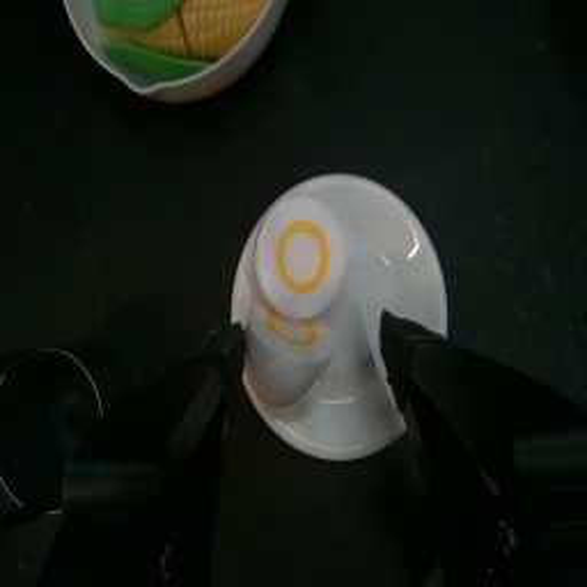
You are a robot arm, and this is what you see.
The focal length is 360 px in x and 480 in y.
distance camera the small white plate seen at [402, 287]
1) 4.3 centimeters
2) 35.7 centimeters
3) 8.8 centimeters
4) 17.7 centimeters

4

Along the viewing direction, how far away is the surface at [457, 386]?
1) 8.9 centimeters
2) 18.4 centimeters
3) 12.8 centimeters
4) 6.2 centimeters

1

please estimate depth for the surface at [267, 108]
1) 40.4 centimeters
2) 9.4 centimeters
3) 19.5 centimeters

3

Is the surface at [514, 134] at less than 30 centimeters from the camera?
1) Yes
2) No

1

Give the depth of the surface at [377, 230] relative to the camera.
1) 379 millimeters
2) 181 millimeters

2

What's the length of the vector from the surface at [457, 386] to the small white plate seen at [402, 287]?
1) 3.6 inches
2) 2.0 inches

1

